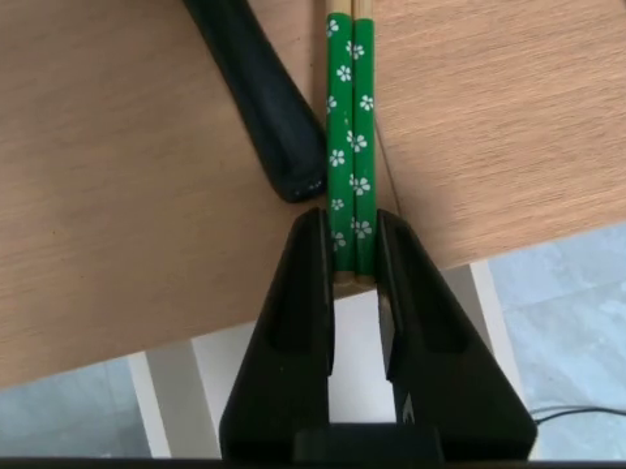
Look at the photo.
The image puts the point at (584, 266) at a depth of 86.7 centimetres.
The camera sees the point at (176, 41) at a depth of 14.7 centimetres.
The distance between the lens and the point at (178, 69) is 14.7 centimetres.
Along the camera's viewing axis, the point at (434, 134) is 14.3 centimetres out.
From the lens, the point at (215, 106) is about 14.6 centimetres away.
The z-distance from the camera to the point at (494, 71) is 14.4 centimetres.
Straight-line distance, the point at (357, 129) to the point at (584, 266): 91.8 centimetres.
